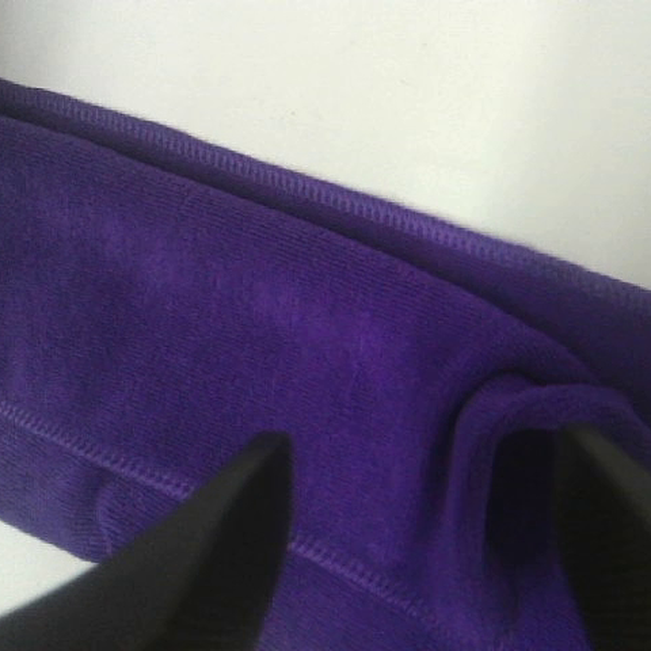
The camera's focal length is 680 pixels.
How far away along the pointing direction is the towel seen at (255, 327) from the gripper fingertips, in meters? I'd say 0.080 m.
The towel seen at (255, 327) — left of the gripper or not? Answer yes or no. yes
